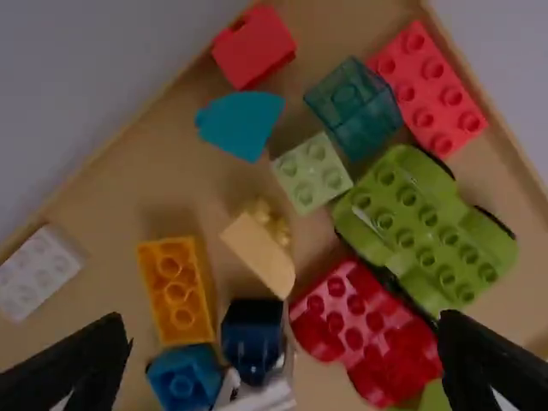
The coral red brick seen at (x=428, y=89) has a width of 32 millimeters.
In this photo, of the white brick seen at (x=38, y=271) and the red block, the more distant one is the white brick.
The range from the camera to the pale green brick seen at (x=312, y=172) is 171 millimeters.
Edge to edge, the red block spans 34 millimeters.
